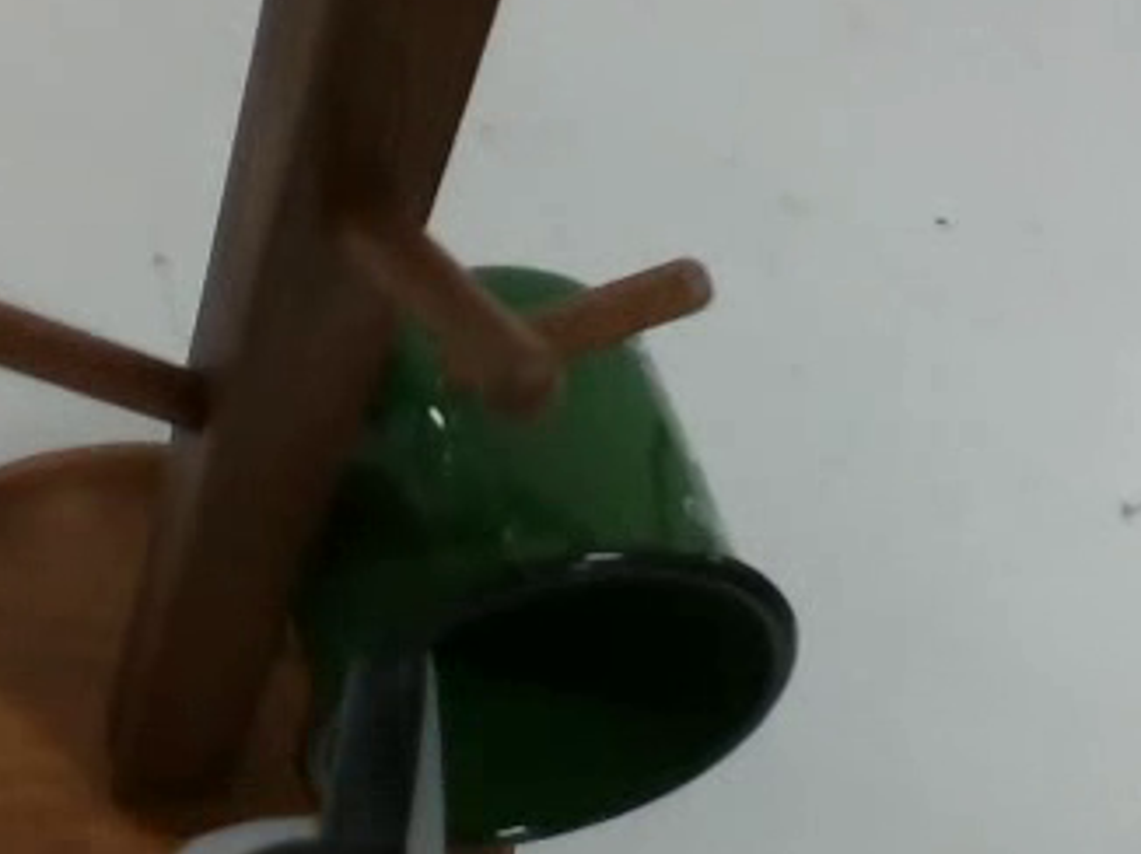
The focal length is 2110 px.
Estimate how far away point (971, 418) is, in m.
0.575
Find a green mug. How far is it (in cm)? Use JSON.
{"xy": [544, 551], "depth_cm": 33.5}
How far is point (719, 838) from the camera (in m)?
0.481
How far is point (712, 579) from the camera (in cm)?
35.2
